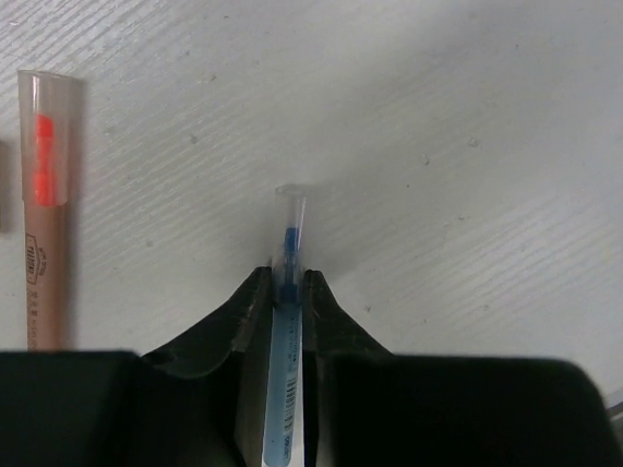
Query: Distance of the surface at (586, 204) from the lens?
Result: Approx. 0.160 metres.
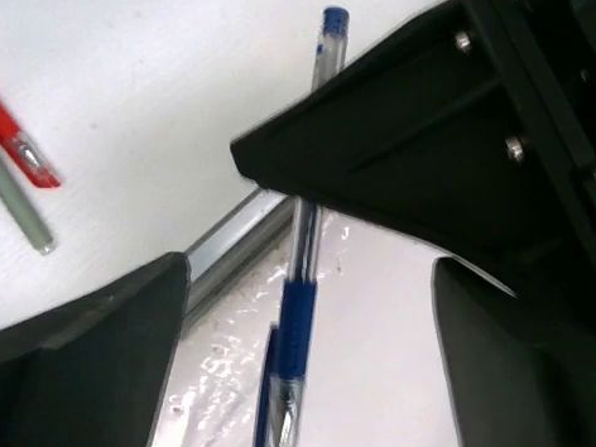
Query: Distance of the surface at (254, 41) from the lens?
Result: Approx. 0.339 metres.
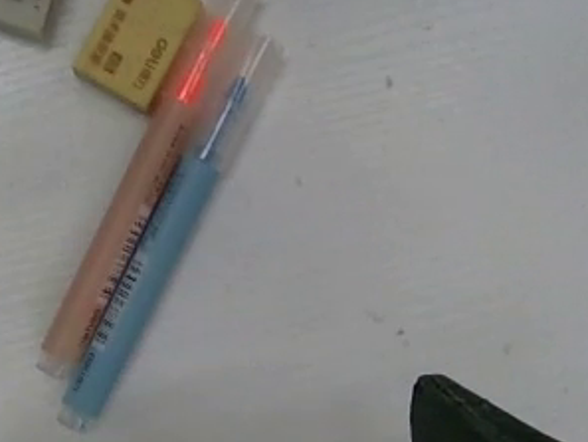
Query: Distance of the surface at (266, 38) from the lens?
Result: Approx. 0.221 metres.
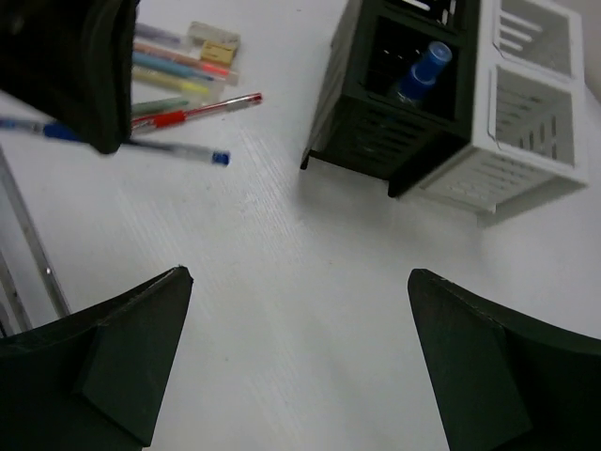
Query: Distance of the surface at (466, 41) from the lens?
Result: Approx. 0.309 metres.
